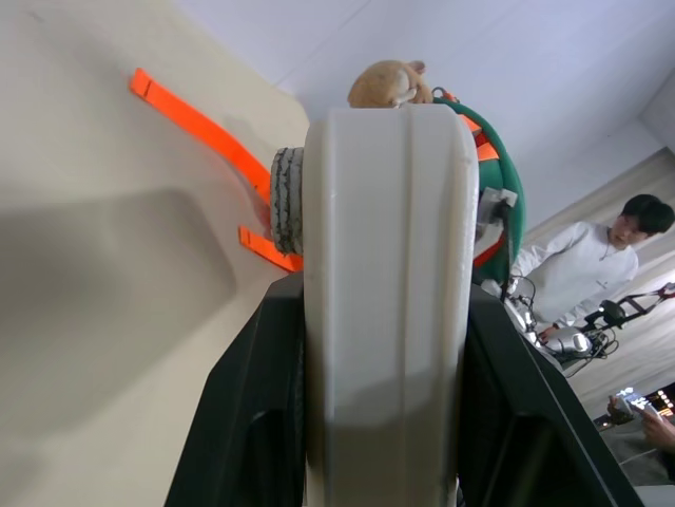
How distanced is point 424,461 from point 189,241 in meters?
0.20

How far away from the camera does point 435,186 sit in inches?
2.60

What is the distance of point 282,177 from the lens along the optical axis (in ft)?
0.24

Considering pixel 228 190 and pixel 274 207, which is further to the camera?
pixel 228 190

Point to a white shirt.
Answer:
(592, 263)

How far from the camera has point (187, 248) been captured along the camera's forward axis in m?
0.23

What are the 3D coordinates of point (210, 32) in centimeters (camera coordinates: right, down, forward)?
(-13.9, -24.4, 45.0)

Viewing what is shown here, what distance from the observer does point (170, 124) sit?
0.29 metres

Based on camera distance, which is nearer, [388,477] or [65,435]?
[388,477]

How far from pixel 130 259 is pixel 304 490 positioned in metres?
0.16

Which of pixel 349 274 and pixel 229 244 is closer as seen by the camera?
pixel 349 274

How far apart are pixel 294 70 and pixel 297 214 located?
56.8cm

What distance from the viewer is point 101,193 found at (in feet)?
0.67

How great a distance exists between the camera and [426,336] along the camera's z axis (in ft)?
0.22

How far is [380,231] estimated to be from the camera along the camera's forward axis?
0.218ft

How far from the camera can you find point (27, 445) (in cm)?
12.8

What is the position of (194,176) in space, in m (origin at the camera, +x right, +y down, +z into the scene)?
(-0.096, -0.053, 0.279)

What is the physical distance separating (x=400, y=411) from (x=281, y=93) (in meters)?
0.58
